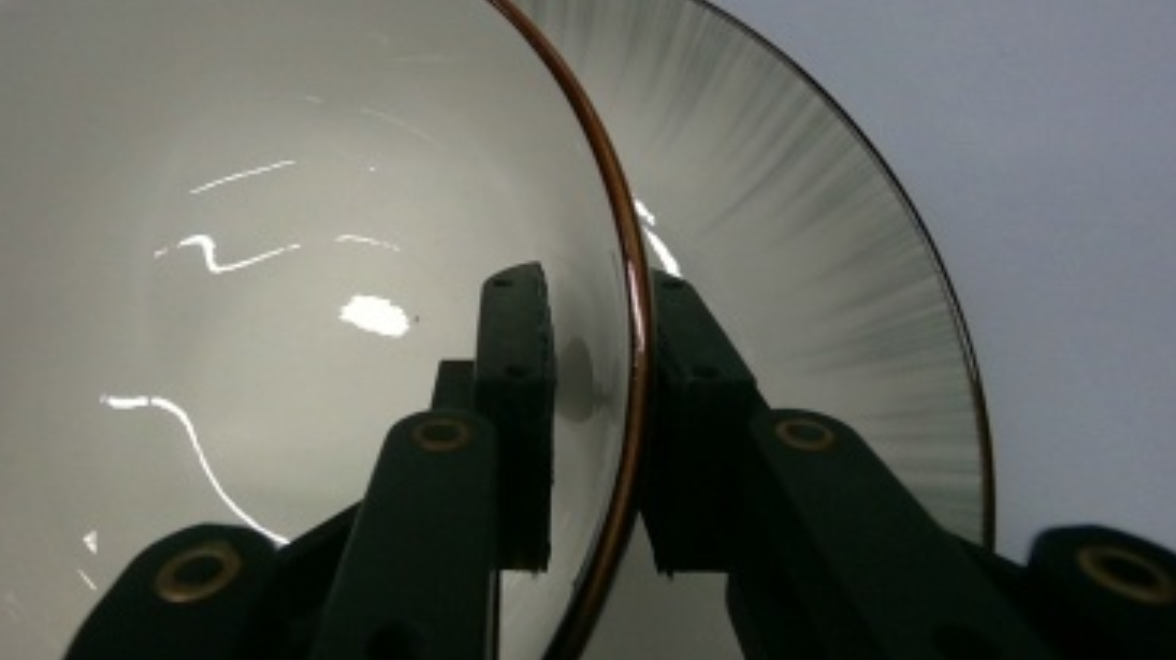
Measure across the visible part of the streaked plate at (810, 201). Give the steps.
Actual span ≈ 3.7 cm
Edges: (683, 263), (858, 137)
Span in the image = √((858 − 683)² + (263 − 137)²) = 216 px
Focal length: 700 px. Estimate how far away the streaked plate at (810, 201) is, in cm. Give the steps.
Depth = focal length × actual span ÷ span in the image = 700 × 3.7 ÷ 216 = 12.0 cm
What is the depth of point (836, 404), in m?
0.118
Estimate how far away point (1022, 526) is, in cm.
11.6
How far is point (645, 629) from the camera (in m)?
0.118
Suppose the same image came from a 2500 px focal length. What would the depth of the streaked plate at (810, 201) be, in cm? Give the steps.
Depth = focal length × actual span ÷ span in the image = 2500 × 3.7 ÷ 216 = 42.8 cm
